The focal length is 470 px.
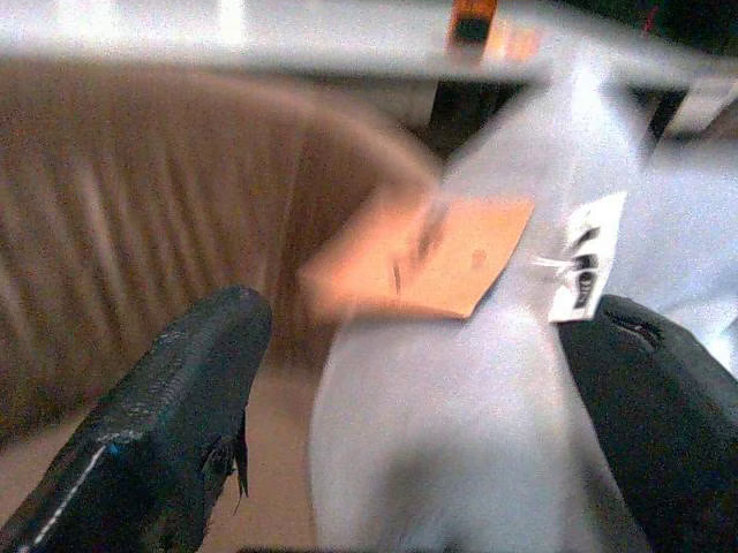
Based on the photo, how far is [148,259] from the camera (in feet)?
1.745

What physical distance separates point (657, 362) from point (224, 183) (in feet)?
1.725

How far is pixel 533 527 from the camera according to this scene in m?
0.087

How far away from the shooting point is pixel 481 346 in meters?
0.103

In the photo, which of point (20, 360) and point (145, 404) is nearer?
point (145, 404)

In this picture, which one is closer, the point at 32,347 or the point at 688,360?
the point at 688,360

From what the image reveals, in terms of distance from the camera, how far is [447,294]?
12.3 centimetres

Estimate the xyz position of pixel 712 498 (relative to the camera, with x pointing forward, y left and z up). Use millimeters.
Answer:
(64, -46, -30)

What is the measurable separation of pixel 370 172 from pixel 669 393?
488 mm

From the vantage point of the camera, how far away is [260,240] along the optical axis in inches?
22.19

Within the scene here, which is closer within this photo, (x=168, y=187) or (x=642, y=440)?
(x=642, y=440)

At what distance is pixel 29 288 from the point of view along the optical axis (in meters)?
0.485

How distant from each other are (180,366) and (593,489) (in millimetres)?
75

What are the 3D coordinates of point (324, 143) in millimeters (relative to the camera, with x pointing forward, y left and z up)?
(548, 57, 156)

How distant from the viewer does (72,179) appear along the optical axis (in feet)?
1.591

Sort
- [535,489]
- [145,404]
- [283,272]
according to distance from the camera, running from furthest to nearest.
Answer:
[283,272], [535,489], [145,404]

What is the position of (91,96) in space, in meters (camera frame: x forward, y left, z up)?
(0.492, 0.297, 0.191)

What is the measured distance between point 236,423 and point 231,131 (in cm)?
51.2

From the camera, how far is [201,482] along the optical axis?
69 mm

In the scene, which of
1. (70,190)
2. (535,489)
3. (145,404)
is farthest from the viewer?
(70,190)

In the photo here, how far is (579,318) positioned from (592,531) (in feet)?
0.129

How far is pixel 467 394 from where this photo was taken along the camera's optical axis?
97 mm

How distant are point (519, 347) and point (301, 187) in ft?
1.583
